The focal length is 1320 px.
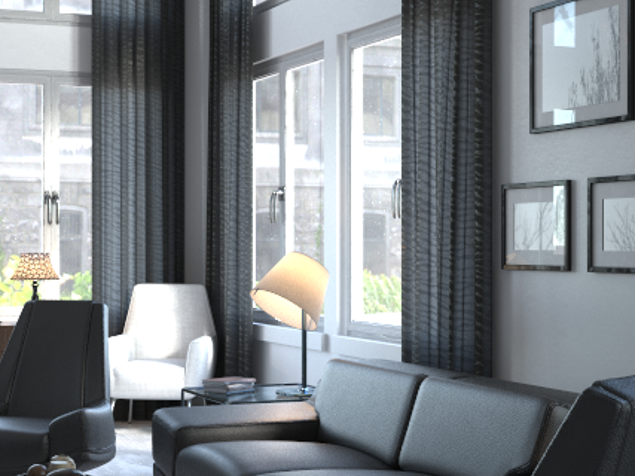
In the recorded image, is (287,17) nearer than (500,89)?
No

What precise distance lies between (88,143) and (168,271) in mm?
908

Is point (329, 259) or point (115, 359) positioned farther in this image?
point (115, 359)

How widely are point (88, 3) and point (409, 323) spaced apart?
3337 mm

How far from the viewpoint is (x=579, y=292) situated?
186 inches

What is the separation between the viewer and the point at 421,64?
5499mm

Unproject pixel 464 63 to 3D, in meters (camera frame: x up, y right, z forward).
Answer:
(0.69, 0.58, 5.25)

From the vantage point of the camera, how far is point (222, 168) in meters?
7.69

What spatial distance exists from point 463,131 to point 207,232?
9.42 ft

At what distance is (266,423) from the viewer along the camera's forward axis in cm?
485

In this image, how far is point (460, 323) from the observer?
524 cm

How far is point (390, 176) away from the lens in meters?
6.13

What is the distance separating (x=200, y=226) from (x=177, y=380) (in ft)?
4.23

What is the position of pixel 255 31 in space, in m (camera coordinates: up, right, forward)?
(1.17, -0.36, 7.49)

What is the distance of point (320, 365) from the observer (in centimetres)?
668

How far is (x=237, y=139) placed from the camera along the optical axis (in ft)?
24.4

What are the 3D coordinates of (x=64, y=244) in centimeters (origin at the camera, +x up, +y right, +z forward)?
(-4, -151, 778)

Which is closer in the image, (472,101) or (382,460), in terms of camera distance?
(382,460)

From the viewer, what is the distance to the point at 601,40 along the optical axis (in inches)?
181

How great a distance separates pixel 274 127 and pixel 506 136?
8.07ft

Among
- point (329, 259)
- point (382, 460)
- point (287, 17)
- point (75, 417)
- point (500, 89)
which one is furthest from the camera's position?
point (287, 17)

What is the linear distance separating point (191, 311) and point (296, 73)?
5.09 ft

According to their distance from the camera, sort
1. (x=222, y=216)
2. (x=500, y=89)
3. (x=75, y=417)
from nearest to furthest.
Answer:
(x=75, y=417) → (x=500, y=89) → (x=222, y=216)
